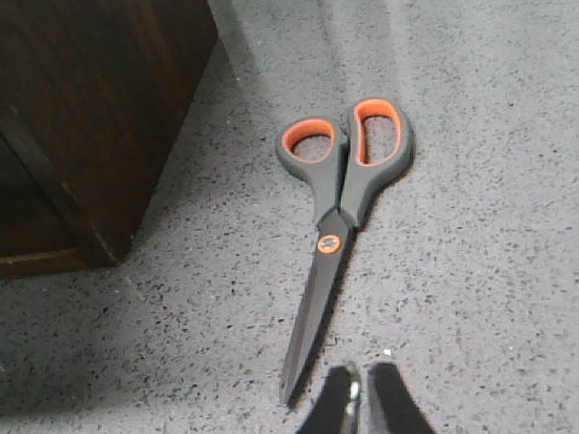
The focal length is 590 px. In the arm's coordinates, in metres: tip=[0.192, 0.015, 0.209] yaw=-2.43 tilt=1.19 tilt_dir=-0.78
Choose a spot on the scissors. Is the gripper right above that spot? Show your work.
Scissors: at (342, 177)
Spot straight below the gripper: below the picture
Gap right in the picture: about -0.025 m
Gap up in the picture: about 0.193 m
Picture right, in the arm's axes = (cos(yaw), sin(yaw)) = (cos(-2.43), sin(-2.43)) = (-0.757, -0.653)
Picture up, in the arm's axes = (-sin(yaw), cos(yaw)) = (0.653, -0.757)
Move = gap right * picture right + gap up * picture up = -0.025 * (-0.757, -0.653) + 0.193 * (0.653, -0.757) = (0.145, -0.130) m
Target = tip + move = (0.192, 0.015) + (0.145, -0.130) = (0.337, -0.115) m
Distance to move = sqrt(0.145^2 + (-0.130)^2) = 0.195 m
Lined up (within 0.02 m)? 0.195 >= 0.02, so no
